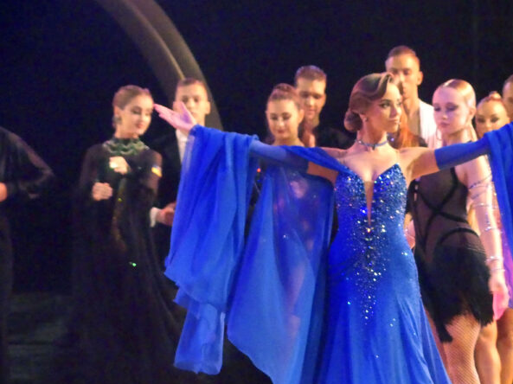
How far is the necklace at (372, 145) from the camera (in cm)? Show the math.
Edges: (355, 142), (389, 143)
Actual size ≈ 13.1 cm
Size in the image = √((389 − 355)² + (143 − 142)²) = 34 px
Focal length ≈ 5120 px
Depth = focal length × actual size / size in the image = 5120 × 13.1 / 34 = 1972.7 cm
